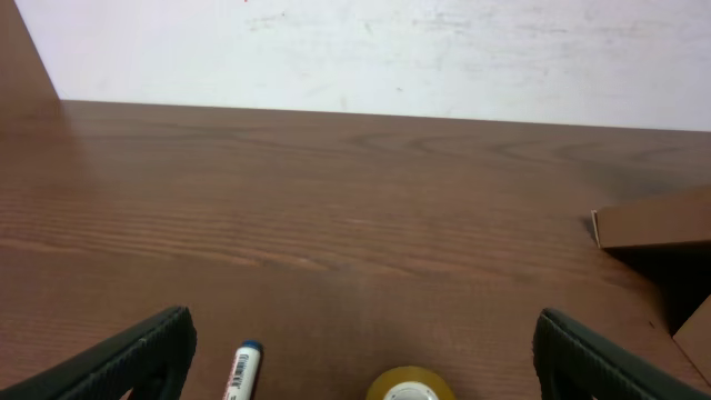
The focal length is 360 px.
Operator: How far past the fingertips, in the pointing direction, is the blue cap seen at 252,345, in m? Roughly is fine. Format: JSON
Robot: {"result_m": 0.10}
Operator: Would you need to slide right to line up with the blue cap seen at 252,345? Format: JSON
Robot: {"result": false}
